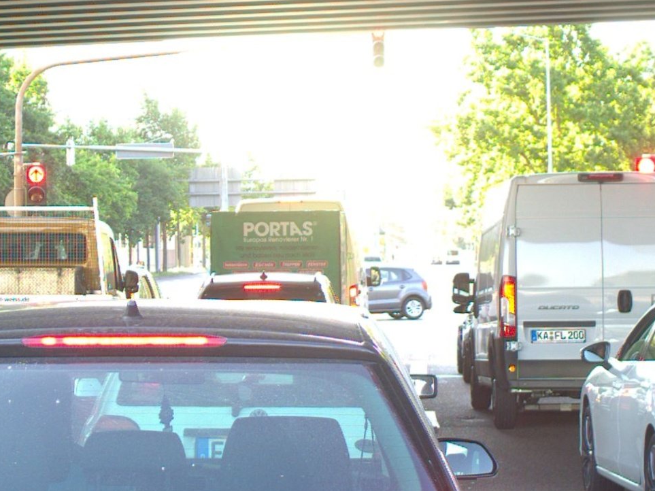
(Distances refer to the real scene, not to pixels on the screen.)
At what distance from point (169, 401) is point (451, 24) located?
3195cm

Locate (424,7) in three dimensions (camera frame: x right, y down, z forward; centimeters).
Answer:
(138, -334, 3322)

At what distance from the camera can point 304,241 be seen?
28.7 meters

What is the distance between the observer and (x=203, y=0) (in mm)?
31654

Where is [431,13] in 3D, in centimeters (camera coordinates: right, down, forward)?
(151, -334, 3416)

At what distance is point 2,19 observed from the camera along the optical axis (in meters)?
33.2

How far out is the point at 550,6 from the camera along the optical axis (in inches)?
1335

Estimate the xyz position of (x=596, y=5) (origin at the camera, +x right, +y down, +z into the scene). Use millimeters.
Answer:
(3851, -3422, 33858)

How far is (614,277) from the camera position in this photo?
22752 mm

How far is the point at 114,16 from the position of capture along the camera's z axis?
1339 inches

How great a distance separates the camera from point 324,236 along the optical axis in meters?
28.7

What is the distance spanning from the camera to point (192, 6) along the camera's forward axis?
32.8 m

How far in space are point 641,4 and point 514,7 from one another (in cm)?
181

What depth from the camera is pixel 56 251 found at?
96.4ft
